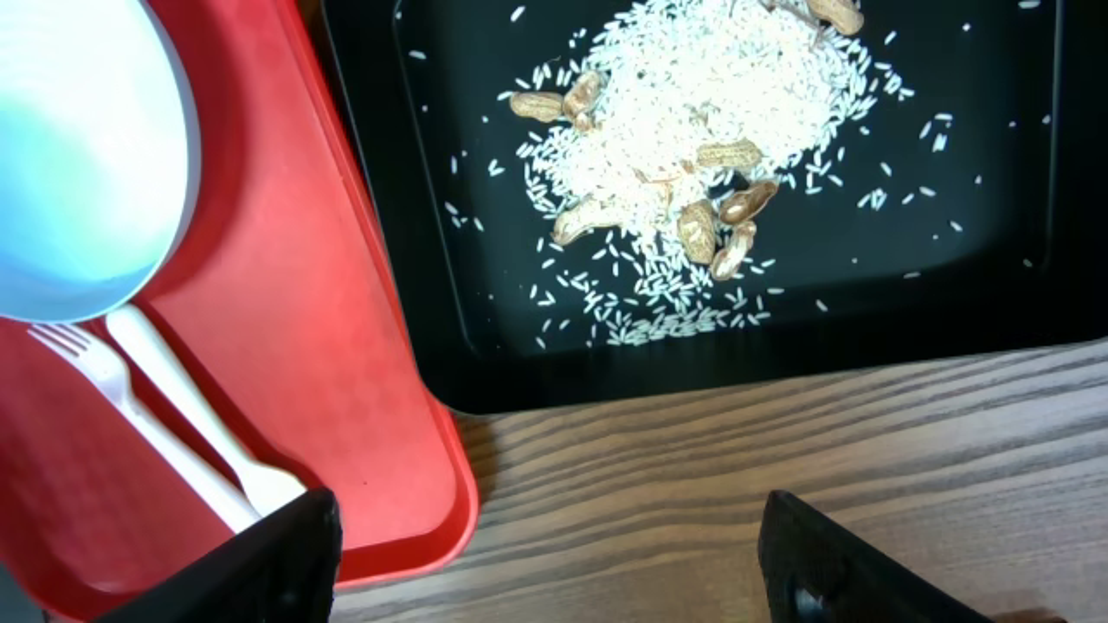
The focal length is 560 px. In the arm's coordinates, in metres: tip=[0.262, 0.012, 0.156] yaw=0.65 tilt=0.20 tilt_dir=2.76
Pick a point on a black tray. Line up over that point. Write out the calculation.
Black tray: pixel (1013, 70)
Where the gripper would land: (588, 297)
Error right in the image ≈ 0.156 m
Error up in the image ≈ 0.093 m
Image right, in the arm's axes = (cos(yaw), sin(yaw)) = (cos(0.65), sin(0.65)) = (0.796, 0.605)
Image up, in the arm's axes = (-sin(yaw), cos(yaw)) = (-0.605, 0.796)
Move = error right × image right + error up × image up = 0.156 × (0.796, 0.605) + 0.093 × (-0.605, 0.796) = (0.068, 0.168) m
New position = tip + move = (0.262, 0.012) + (0.068, 0.168) = (0.330, 0.180) m
Length of the move = √(0.068² + 0.168²) = 0.181 m
Already lined up (within 0.02 m)? 0.181 ≥ 0.02, so no
